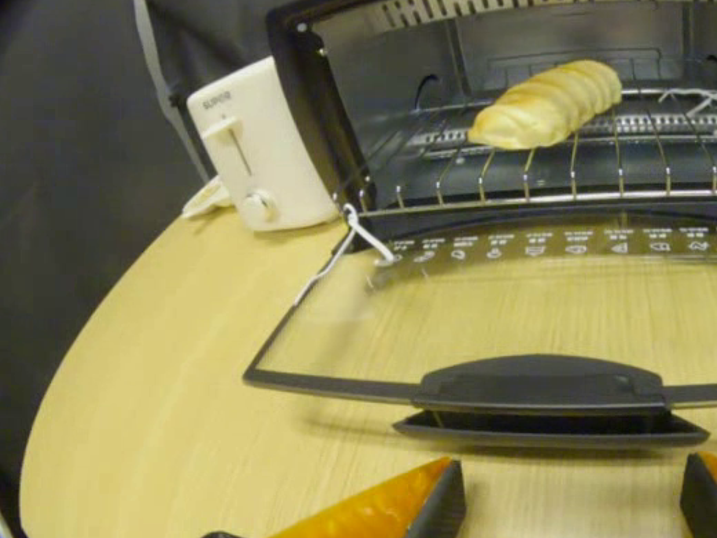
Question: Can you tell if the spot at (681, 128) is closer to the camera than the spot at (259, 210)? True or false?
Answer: True

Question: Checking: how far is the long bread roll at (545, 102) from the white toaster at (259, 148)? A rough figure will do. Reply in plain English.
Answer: Measured point to point, the long bread roll at (545, 102) and the white toaster at (259, 148) are 21 centimetres apart.

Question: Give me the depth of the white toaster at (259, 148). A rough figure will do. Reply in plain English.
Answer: The range from the camera to the white toaster at (259, 148) is 32 centimetres.

